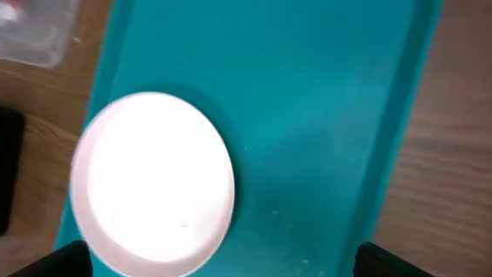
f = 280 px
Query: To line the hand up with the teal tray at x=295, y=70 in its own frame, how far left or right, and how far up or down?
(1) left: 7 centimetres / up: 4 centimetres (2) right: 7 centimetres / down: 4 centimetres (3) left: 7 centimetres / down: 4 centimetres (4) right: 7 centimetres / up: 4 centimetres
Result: 4
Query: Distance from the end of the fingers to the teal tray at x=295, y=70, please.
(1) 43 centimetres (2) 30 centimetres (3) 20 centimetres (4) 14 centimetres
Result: 3
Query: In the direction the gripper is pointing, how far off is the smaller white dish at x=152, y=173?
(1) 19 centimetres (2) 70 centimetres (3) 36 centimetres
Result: 1
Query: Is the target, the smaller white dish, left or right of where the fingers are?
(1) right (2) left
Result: 2
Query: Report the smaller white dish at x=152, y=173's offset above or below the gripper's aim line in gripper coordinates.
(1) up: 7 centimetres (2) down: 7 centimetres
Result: 2
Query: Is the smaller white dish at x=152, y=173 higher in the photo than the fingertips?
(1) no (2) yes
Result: 2
